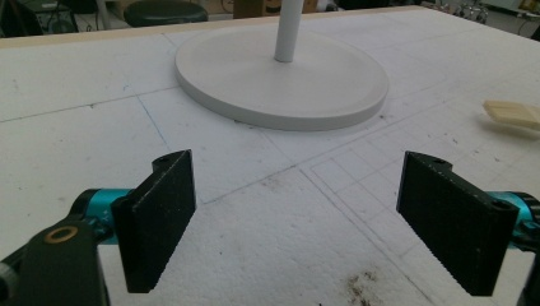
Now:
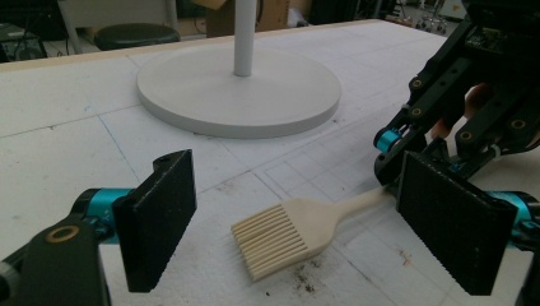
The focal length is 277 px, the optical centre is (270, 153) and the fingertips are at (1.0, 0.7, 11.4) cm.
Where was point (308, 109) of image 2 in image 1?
[355, 102]
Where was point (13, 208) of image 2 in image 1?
[58, 189]
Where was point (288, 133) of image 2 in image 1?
[333, 127]
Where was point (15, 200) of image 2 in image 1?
[60, 181]
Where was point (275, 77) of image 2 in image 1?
[318, 64]
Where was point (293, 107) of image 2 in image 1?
[339, 99]
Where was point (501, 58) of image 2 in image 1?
out of view
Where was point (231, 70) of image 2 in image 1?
[271, 55]
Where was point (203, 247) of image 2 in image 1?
[250, 248]
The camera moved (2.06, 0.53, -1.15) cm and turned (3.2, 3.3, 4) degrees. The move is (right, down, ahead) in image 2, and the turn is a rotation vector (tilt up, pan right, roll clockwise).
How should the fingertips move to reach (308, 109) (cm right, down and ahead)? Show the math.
In image 1: (355, 102)
Lens distortion: small
Corrected for the turn = (355, 102) rotated by (-3.2, -3.3, -4) degrees = (334, 113)
Disparity in x = 334 - 308 = 26 px
Pixels from centre = 334 - 270 = 64 px
Depth = (focal length · move right - pixels from centre · move ahead) / disparity = (277 · 2.06 - 64 · (-1.15)) / 26 = (570.62 - (-73.6)) / 26 = 644.22 / 26 = 24.8 cm
Right of the camera = (x - centre x) · depth / focal length = (308 - 270) · 24.8 / 277 = 3.4 cm
Down from the camera = (y - centre y) · depth / focal length = (109 - 153) · 24.8 / 277 = -3.9 cm
Offset = (right, down, depth) - fingertips = (3.4, -3.9, 24.8) - (1.0, 0.7, 11.4) = (2.4, -4.6, 13.4) cm
Between the fingers? no
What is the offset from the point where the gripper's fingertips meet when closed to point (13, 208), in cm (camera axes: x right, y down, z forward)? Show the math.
In image 1: (58, 189)
Lens distortion: small
Corrected for the turn = (58, 189) rotated by (-3.2, -3.3, -4) degrees = (33, 223)
Disparity in x = 33 - 13 = 20 px
Pixels from centre = 33 - 270 = -237 px
Depth = (focal length · move right - pixels from centre · move ahead) / disparity = (277 · 2.06 - (-237) · (-1.15)) / 20 = (570.62 - 272.55) / 20 = 298.07 / 20 = 14.9 cm
Right of the camera = (x - centre x) · depth / focal length = (13 - 270) · 14.9 / 277 = -13.8 cm
Down from the camera = (y - centre y) · depth / focal length = (208 - 153) · 14.9 / 277 = 3.0 cm
Offset = (right, down, depth) - fingertips = (-13.8, 3.0, 14.9) - (1.0, 0.7, 11.4) = (-14.8, 2.3, 3.5) cm
Between the fingers? no
